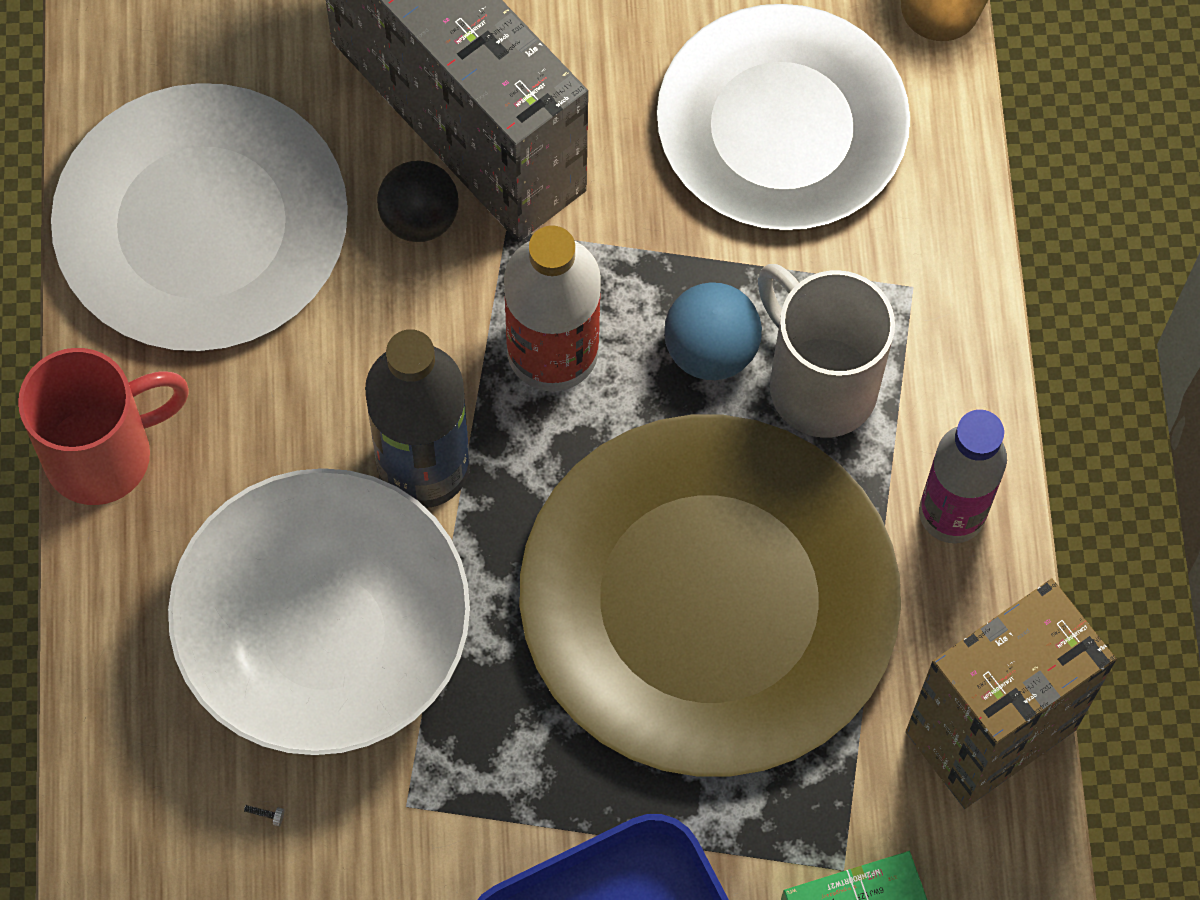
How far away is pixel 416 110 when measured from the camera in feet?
7.03

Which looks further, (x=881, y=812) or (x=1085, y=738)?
(x=1085, y=738)

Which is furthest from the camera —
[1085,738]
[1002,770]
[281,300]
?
[1085,738]

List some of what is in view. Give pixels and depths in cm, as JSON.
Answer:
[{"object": "box", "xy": [1008, 693], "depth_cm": 186.8}, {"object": "plate", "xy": [783, 116], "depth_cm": 218.4}]

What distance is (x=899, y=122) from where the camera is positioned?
2168 millimetres

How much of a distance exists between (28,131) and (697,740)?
136.1 cm

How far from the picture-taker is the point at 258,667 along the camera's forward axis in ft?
6.66

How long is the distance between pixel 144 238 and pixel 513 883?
0.54m

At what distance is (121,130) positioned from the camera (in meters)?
2.16

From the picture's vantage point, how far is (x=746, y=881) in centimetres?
198.7

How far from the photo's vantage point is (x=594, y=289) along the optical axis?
200.4 centimetres

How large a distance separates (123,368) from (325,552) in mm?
198

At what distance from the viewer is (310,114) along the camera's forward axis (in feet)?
7.17

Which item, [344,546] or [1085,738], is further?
[1085,738]

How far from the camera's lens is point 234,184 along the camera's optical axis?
2159 mm

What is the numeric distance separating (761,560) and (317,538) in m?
0.30

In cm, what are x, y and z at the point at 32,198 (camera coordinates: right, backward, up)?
(-56.9, -306.6, 25.2)

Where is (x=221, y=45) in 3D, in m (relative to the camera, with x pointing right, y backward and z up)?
(-0.273, -2.203, 0.291)
